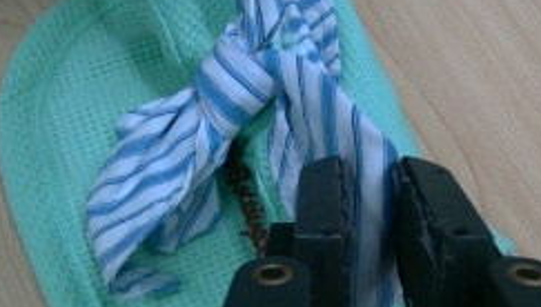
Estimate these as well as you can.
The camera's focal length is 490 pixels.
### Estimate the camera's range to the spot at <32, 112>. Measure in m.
Approximately 0.164 metres

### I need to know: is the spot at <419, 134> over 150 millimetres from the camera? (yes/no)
Yes

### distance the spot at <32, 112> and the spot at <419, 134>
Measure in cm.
Approximately 13.6 centimetres

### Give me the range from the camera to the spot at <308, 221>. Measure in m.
Approximately 0.074 metres

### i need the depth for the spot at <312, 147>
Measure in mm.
Approximately 98 millimetres

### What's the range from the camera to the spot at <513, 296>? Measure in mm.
Approximately 57 millimetres

